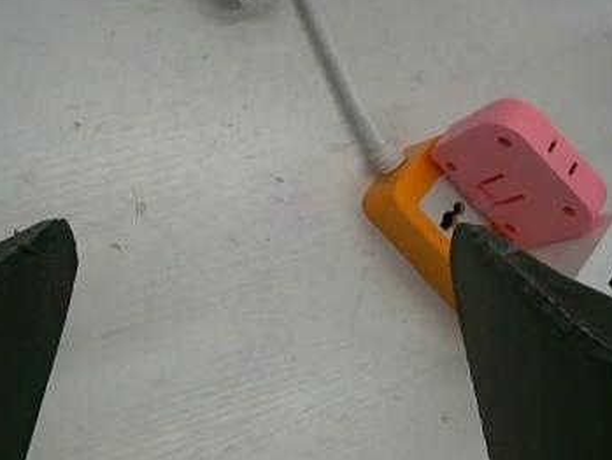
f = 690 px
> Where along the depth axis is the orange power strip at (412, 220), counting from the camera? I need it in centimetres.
Around 31.6 centimetres.
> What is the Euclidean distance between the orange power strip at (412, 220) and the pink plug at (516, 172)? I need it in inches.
Around 2.0 inches.
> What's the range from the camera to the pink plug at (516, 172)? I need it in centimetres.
Around 28.7 centimetres.
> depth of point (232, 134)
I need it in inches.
Around 12.6 inches.
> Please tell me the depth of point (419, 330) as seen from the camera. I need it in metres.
Around 0.345 metres.
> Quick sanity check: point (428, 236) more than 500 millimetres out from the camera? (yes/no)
No.
